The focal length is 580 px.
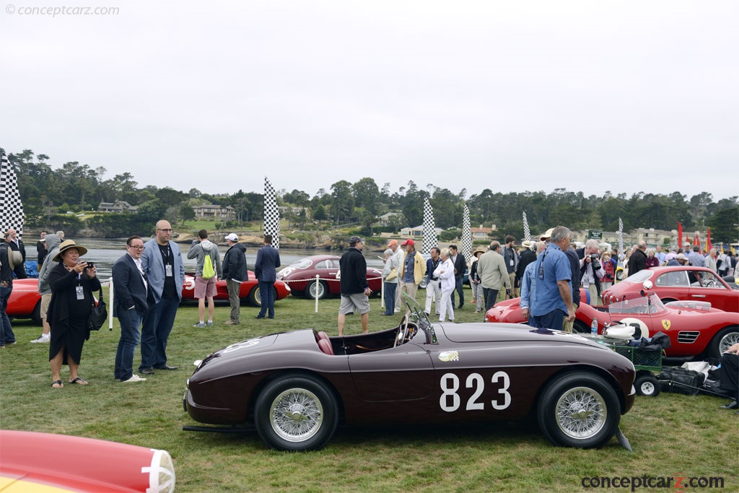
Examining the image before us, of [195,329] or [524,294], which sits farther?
[195,329]

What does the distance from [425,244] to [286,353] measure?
76.8 feet

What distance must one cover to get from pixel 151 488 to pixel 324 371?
7.39 feet

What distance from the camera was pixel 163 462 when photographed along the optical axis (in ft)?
9.46

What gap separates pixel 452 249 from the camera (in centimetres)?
1481

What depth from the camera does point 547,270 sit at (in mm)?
6820

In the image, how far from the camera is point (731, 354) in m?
6.43

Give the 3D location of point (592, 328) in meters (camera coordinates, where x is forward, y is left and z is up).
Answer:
(7.68, -2.97, -1.08)

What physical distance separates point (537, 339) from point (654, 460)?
52.7 inches

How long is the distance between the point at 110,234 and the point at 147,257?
7241 cm

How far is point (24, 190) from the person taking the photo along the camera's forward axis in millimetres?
68625

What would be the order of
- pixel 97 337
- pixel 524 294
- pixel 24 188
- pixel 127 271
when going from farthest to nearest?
pixel 24 188 → pixel 97 337 → pixel 524 294 → pixel 127 271

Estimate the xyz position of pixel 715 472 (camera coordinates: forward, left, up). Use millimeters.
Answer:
(4523, -2709, -1768)

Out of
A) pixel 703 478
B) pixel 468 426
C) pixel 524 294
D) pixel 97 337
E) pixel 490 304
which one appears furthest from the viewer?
pixel 490 304

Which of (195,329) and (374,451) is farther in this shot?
(195,329)

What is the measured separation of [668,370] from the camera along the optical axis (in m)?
7.15

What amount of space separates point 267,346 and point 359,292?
4.39 meters

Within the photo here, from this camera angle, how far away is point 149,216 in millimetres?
77812

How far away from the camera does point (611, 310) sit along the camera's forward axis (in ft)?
27.5

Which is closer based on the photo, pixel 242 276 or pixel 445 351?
pixel 445 351

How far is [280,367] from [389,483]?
1.31 meters

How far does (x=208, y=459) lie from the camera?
471cm

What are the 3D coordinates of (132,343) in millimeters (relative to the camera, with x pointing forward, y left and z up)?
(7148, 2933, -1205)
